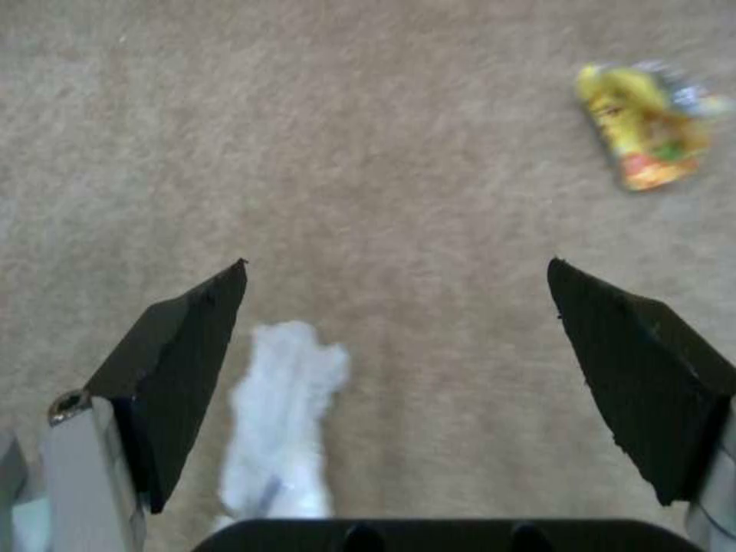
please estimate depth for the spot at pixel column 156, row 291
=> 0.355 metres
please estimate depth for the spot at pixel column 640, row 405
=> 0.088 metres
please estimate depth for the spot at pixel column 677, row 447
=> 0.079 metres
